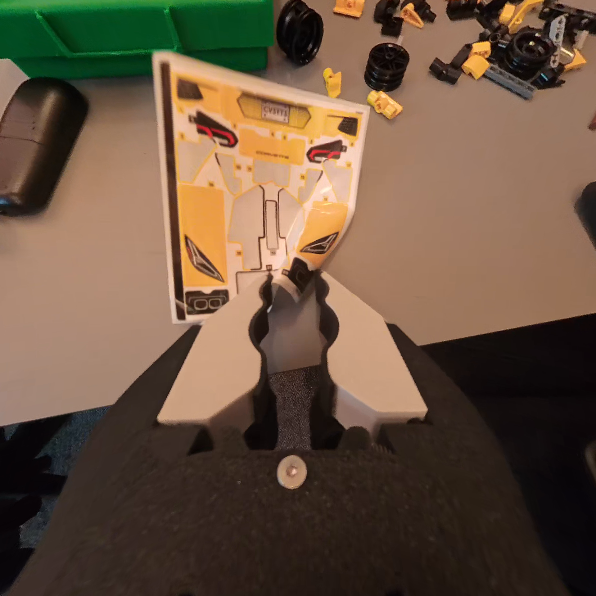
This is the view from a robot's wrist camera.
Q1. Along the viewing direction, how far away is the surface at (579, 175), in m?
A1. 0.175 m

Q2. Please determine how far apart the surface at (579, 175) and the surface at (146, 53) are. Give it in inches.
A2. 12.5 in

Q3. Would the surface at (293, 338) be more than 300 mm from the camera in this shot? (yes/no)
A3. no

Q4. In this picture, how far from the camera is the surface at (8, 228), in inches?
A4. 6.5 in

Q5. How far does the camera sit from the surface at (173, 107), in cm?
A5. 11.6 cm

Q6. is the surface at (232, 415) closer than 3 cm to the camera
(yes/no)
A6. no

